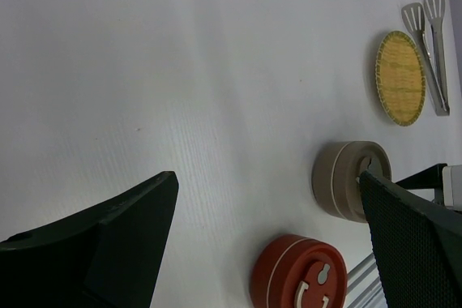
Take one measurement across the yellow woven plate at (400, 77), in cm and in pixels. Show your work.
Real size ~ 17.6 cm
Opposite edges: (400, 32), (400, 125)
Size in pixels = 125 - 32 = 93 px
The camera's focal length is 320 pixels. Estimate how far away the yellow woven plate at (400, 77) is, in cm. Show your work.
Distance = focal length * real size / size in pixels = 320 * 17.6 / 93 = 60.6 cm
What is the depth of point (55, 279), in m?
0.067
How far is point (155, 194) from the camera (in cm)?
12.2
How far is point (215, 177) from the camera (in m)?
0.360
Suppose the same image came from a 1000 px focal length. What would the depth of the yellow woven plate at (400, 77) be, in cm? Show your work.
Distance = focal length * real size / size in pixels = 1000 * 17.6 / 93 = 189.2 cm
